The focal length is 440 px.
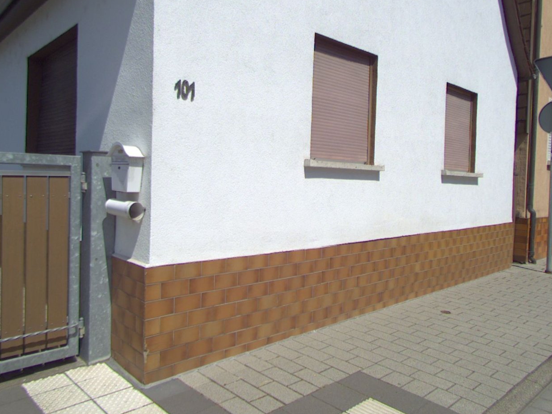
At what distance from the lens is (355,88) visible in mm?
4898

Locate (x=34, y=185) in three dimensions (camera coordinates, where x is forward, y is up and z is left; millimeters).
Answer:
(3168, 149, 1770)

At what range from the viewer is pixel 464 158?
695cm

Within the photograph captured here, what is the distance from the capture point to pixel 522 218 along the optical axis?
9018 mm

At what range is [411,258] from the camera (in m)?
5.72

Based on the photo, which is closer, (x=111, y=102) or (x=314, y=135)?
(x=111, y=102)

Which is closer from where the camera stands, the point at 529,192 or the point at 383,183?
the point at 383,183

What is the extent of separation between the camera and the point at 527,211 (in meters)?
9.04

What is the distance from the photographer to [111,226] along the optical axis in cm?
351

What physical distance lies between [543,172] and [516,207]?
4.47 feet

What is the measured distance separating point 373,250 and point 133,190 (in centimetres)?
294

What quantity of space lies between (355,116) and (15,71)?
180 inches

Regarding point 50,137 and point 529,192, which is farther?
point 529,192

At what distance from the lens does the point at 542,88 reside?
9.29 m

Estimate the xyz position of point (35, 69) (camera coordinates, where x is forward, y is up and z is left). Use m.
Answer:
(5.48, 1.69, 3.07)

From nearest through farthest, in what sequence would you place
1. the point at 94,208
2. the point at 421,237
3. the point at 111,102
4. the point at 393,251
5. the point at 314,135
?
the point at 94,208 < the point at 111,102 < the point at 314,135 < the point at 393,251 < the point at 421,237

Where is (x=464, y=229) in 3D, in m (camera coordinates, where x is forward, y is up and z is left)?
(6.81, -0.32, -2.83)

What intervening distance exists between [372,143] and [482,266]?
139 inches

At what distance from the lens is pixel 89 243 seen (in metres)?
3.49

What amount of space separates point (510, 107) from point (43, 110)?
7.53 meters

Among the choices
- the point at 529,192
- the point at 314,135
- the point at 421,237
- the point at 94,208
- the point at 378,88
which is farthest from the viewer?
the point at 529,192

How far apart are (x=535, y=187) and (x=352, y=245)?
601cm

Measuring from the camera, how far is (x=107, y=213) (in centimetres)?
348
